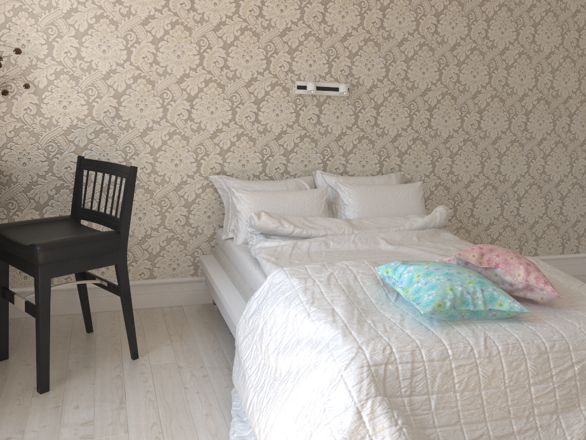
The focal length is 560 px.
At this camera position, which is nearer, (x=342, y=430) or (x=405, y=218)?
(x=342, y=430)

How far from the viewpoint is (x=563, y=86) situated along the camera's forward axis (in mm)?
3725

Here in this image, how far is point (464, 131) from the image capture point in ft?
11.6

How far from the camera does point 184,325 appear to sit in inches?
115

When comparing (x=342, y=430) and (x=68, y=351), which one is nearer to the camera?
(x=342, y=430)

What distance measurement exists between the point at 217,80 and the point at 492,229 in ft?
6.84

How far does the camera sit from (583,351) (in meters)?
1.72

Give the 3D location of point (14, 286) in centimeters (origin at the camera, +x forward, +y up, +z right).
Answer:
(288, -33, -140)

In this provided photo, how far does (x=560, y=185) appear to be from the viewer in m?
3.89

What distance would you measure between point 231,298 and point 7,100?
4.76 feet

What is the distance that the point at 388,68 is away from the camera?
3.28m

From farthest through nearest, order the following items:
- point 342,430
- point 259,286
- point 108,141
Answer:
point 108,141 → point 259,286 → point 342,430

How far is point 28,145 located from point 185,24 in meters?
0.99

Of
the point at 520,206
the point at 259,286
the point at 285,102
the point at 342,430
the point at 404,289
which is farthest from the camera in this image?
the point at 520,206

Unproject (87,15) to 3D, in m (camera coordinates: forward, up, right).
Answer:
(2.70, 1.01, -1.02)

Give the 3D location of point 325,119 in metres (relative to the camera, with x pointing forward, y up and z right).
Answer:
(3.22, 0.58, 0.19)

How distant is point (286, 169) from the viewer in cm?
321

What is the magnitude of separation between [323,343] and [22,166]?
6.25 feet

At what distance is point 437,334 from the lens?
166cm

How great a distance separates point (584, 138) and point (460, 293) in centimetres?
273

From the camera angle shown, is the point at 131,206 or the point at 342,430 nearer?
the point at 342,430

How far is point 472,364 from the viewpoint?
5.27ft

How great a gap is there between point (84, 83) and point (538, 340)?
232 centimetres
